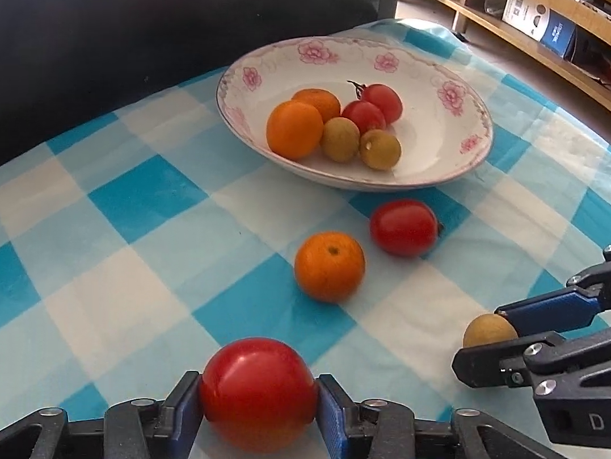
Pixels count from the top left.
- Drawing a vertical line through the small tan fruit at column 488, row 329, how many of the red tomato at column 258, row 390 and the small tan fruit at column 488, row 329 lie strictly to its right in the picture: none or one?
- None
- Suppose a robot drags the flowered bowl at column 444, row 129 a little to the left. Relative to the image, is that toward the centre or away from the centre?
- Toward the centre
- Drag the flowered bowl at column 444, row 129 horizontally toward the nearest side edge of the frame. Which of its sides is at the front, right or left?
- Right
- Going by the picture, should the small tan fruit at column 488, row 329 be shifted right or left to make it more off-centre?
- Right
